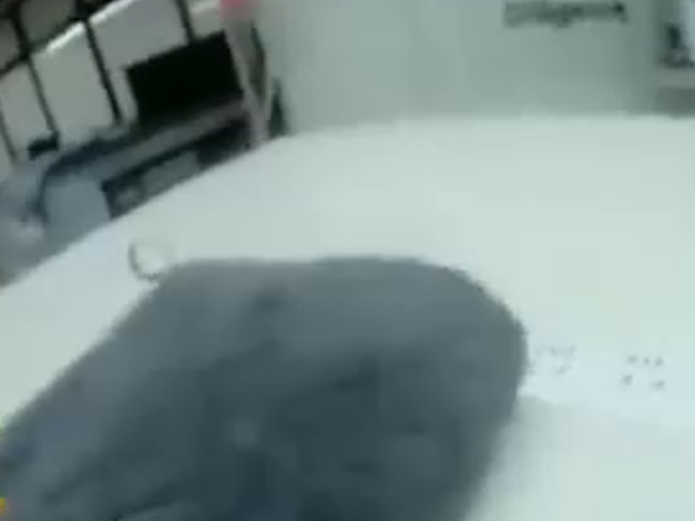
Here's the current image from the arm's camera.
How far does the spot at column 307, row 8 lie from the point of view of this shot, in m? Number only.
2.467
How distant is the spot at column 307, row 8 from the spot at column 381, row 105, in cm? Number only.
60.3
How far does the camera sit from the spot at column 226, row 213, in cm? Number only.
59.1
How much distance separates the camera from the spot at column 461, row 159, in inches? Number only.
23.0
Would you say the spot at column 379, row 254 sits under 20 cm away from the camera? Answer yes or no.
no
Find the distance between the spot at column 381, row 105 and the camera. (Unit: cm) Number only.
260.7
